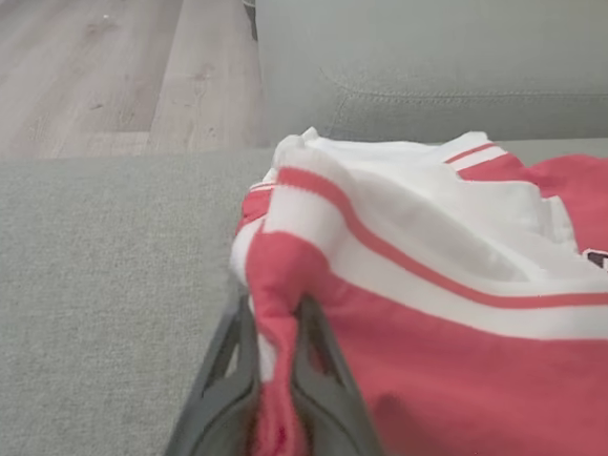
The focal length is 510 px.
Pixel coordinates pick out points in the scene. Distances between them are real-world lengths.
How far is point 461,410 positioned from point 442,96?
1.595ft

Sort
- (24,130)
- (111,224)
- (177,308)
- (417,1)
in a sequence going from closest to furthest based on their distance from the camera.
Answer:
(177,308), (111,224), (417,1), (24,130)

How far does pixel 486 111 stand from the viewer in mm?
564

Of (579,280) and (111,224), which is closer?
(579,280)

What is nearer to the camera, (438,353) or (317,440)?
(317,440)

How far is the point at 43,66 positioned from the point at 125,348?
1555 mm

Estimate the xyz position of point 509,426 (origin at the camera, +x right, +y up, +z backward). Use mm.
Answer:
(50, -49, -125)

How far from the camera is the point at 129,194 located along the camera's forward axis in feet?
1.013

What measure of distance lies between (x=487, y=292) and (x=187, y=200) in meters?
0.199

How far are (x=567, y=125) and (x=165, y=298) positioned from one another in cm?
51.0

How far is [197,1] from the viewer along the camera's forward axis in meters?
2.120

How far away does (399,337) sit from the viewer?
0.426 feet

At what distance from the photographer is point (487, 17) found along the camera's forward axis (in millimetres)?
675

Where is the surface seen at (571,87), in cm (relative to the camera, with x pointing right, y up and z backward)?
(28.7, 15.0, -57.7)

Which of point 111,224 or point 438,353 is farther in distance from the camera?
point 111,224

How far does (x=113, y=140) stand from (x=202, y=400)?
1167mm

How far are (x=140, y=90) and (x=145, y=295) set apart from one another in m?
1.260

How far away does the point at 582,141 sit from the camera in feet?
1.345

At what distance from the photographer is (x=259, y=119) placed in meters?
1.257

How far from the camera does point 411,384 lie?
122 mm

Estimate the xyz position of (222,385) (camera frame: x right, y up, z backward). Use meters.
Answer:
(-0.013, -0.024, -0.078)

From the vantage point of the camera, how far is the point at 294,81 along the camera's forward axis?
2.187ft

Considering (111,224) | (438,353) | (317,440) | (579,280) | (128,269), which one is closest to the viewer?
(317,440)
